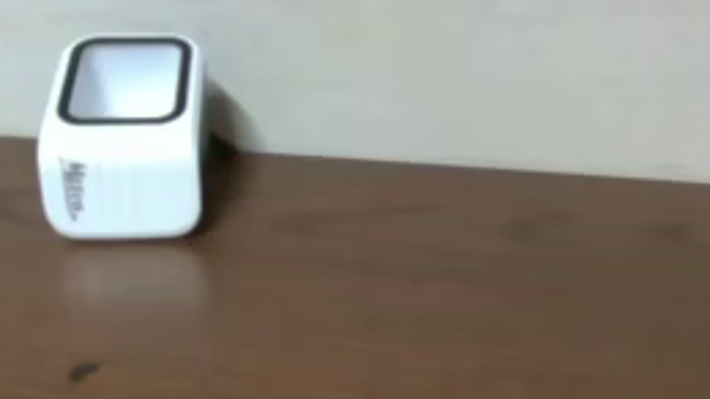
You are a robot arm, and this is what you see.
Determine the distance from point (359,173) to point (684,291). Measure in centimetres.
=> Roughly 22.8 cm in a straight line.
Given 20 cm, is point (148,332) nearer the camera than that? Write 1 for yes and 0 for no.
=> 0
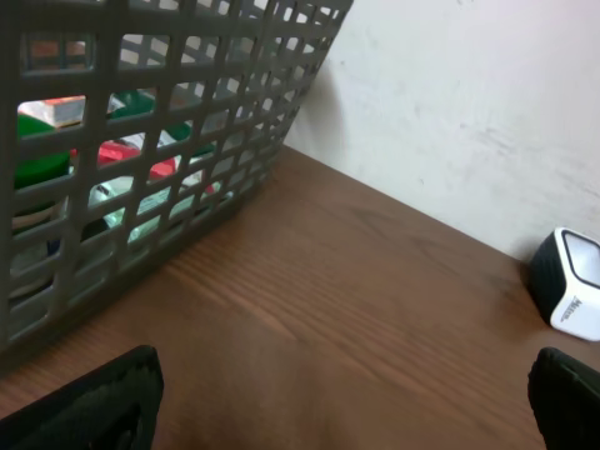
Determine the distance from point (510,241) to point (344,74). Measure in centimetres.
=> Roughly 34.8 cm in a straight line.
Given 10 cm, is point (585,386) nearer the camera than that? Write 1 for yes and 0 for no.
=> 1
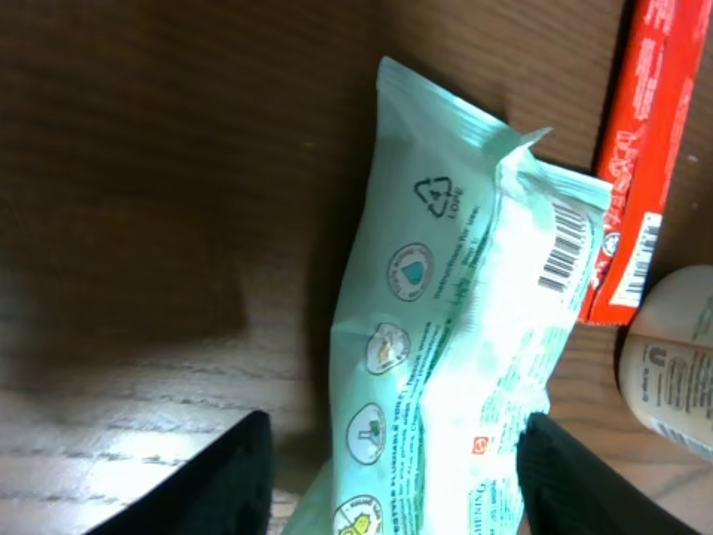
Determine the distance from point (691,155) to point (176,269). Measure in centimetres.
=> Roughly 17.7 cm in a straight line.
Given 5 cm, is point (176,269) nearer the camera than that? Write 1 for yes and 0 for no.
=> 0
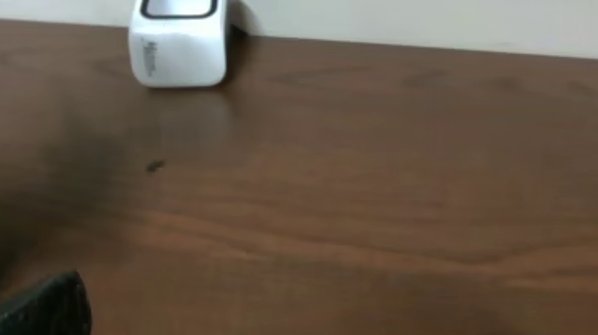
Determine the distance from point (401,330) to point (109,280). Measure in centimetres.
=> Roughly 16.9 cm in a straight line.
Given 50 cm, is point (401,330) nearer the camera than that? Write 1 for yes and 0 for no.
=> 1
